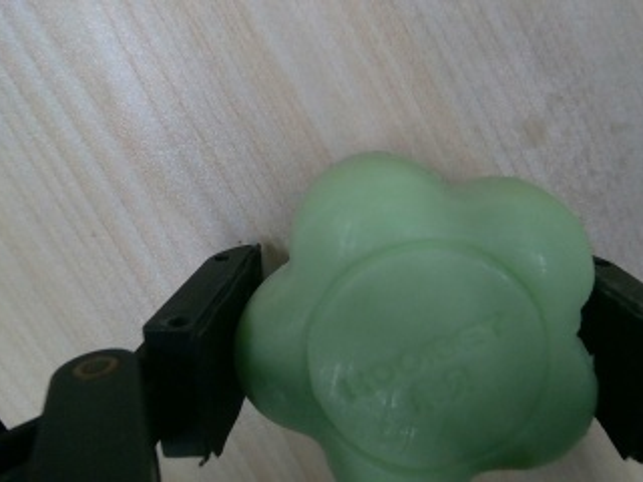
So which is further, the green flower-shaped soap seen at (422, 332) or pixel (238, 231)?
pixel (238, 231)

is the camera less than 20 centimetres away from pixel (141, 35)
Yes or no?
yes

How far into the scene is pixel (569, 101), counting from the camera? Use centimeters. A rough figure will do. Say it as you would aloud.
nine centimetres

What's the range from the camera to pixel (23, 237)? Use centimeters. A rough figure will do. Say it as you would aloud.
eleven centimetres

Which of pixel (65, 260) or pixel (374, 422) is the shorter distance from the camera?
pixel (374, 422)

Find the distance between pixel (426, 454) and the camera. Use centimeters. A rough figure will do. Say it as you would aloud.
six centimetres

